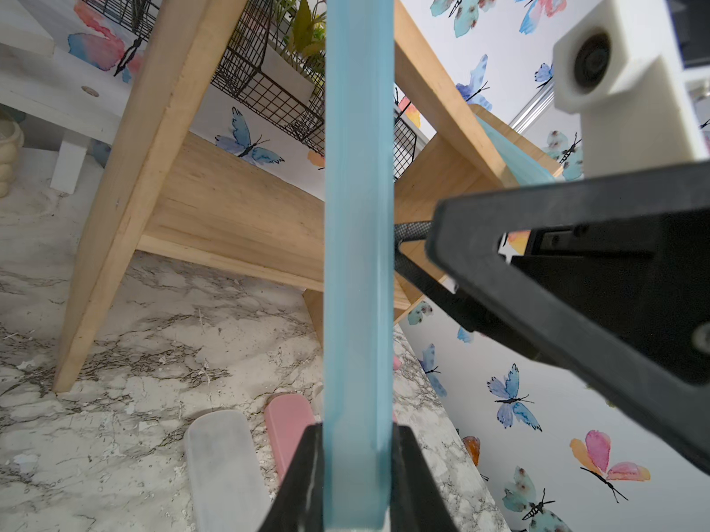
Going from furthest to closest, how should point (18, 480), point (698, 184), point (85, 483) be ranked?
point (85, 483), point (18, 480), point (698, 184)

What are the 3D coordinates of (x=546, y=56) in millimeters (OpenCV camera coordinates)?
(464, -476, 734)

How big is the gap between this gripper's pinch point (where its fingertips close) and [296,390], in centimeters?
43.1

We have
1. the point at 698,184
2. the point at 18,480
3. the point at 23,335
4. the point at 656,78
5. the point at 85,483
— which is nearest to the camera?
the point at 698,184

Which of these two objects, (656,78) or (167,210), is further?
(167,210)

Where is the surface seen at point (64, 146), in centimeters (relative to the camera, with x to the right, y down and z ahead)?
(-37.2, -14.4, 38.3)

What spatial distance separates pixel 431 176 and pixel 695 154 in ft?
1.373

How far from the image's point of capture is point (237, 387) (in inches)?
16.75

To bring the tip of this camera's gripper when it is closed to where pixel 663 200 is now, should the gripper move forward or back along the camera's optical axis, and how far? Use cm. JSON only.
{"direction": "back", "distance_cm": 3.1}

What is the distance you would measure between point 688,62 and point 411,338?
0.868 m

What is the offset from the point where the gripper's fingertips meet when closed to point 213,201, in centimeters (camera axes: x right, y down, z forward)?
(-14.1, -11.2, 20.4)

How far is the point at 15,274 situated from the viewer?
13.12 inches

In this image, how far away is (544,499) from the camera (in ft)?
2.126

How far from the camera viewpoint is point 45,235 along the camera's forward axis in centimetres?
37.4

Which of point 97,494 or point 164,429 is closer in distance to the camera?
point 97,494

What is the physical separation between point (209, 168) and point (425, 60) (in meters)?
0.244

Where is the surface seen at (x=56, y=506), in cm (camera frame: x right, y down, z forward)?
(-25.1, 18.9, 24.5)

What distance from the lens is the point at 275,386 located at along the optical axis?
0.468m

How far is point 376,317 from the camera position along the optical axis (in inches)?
3.20

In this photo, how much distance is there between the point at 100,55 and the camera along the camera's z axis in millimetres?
420

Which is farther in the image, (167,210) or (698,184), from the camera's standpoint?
(167,210)

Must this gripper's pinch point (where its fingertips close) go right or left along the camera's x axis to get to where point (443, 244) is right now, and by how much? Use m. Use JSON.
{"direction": "right", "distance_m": 0.021}

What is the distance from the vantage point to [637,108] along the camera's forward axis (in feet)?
0.361

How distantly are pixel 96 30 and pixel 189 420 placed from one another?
19.51 inches

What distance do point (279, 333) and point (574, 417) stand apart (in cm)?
65.0

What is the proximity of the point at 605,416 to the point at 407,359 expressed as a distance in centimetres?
42.3

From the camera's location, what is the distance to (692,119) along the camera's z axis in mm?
98
